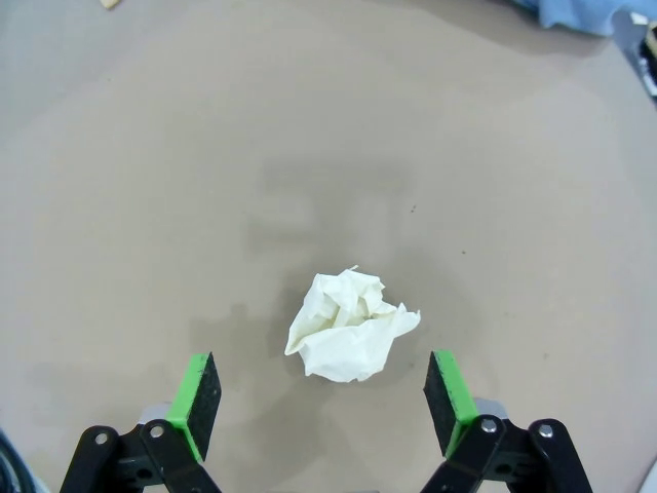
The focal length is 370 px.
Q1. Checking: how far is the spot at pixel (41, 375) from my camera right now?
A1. ~204 millimeters.

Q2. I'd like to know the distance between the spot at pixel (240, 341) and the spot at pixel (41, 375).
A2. ~165 millimeters.

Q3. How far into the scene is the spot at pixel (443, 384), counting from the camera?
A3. ~110 millimeters.

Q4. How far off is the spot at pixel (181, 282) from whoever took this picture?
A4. ~200 millimeters.

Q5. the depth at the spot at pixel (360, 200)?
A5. ~197 millimeters.

